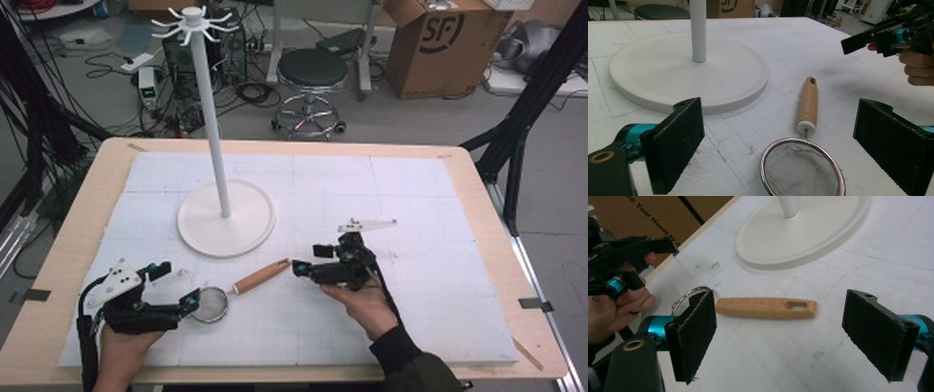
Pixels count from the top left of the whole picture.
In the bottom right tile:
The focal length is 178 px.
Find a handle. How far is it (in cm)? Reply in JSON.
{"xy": [765, 307], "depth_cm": 18.3}
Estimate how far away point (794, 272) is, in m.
0.22
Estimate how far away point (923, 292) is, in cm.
13.7
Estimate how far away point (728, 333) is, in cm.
20.9
